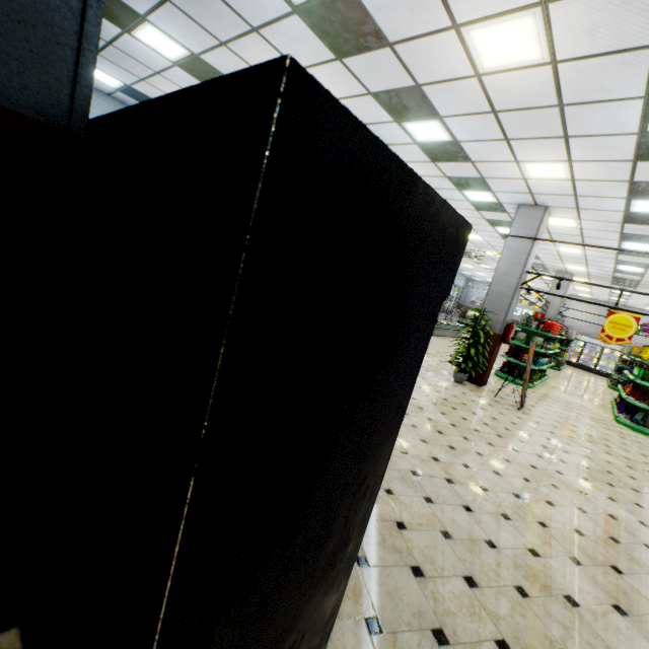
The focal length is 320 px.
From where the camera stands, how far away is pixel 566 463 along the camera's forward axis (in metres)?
5.36

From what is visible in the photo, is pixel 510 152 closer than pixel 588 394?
Yes

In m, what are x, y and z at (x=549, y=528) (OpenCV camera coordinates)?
(2.40, 2.19, 3.47)

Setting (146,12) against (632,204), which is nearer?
(146,12)

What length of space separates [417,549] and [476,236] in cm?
1377

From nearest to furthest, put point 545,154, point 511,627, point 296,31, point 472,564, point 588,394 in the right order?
point 511,627 → point 472,564 → point 296,31 → point 545,154 → point 588,394

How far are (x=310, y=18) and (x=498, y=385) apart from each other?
32.3ft

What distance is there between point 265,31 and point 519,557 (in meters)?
7.03

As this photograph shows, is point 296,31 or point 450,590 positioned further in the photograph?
point 296,31

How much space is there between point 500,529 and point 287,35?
670 cm

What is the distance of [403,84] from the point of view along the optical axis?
4.98 meters

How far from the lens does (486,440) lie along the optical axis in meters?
5.40

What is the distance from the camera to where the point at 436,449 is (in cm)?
457

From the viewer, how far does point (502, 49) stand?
381 cm

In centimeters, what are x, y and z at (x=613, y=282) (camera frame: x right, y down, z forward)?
(1374, -200, 1545)

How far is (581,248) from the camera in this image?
1125cm

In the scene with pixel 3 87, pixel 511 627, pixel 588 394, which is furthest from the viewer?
pixel 588 394

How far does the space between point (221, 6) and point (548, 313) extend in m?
18.1

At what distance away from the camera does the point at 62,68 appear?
43.0 inches

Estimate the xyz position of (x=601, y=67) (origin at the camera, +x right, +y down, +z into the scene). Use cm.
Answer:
(314, -291, 368)

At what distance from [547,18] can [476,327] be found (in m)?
6.47

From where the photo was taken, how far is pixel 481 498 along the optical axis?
12.1 feet

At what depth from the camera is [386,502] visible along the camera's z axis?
3170 mm
